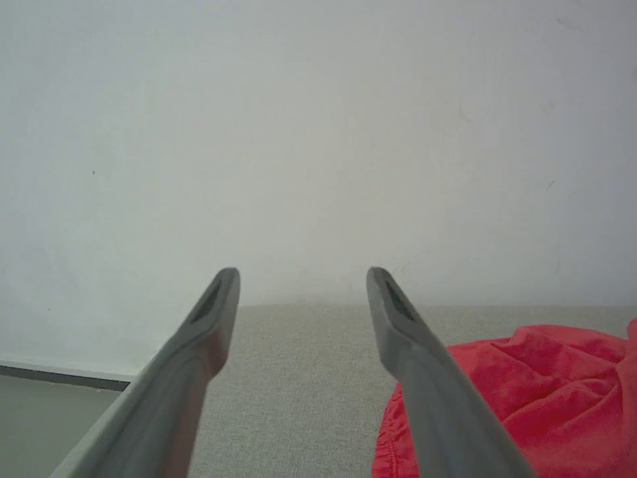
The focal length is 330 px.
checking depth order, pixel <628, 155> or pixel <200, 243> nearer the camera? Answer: pixel <628, 155>
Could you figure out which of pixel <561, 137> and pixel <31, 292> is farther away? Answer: pixel <31, 292>
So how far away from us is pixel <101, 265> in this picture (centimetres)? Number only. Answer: 63.0
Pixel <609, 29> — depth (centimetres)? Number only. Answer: 34.8
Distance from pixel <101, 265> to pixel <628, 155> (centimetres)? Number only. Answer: 86.9
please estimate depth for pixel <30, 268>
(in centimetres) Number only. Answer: 67.0
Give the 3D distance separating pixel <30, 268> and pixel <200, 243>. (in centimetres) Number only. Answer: 42.4
